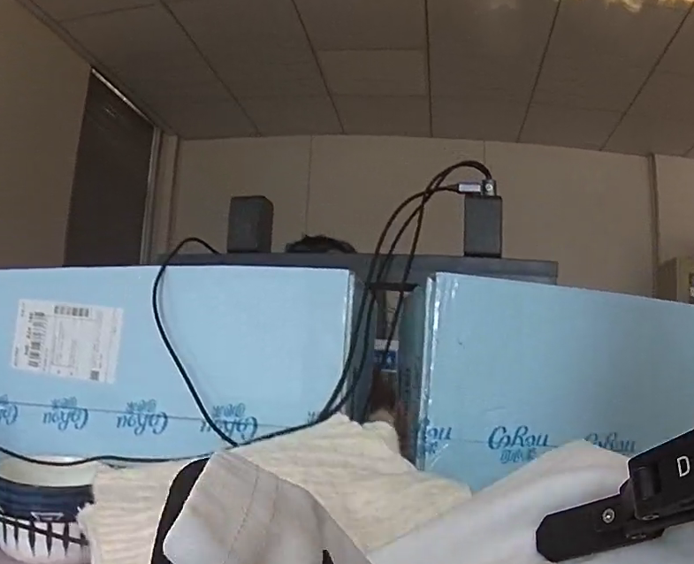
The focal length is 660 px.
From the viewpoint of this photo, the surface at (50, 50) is 3.13 m away.
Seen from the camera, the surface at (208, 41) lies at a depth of 3.38 m.
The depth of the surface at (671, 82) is 3.28 m.
